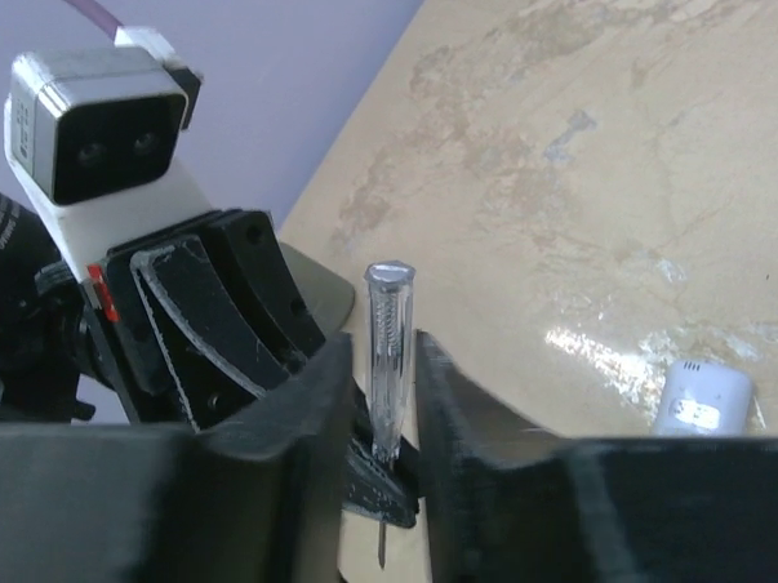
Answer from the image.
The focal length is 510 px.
What's the approach distance from the fingertips to the small white battery cover at (706,396)? Measure in inches. No need to be exact.
2 inches
Left or right of the claw is the small white battery cover at (706,396)?
right
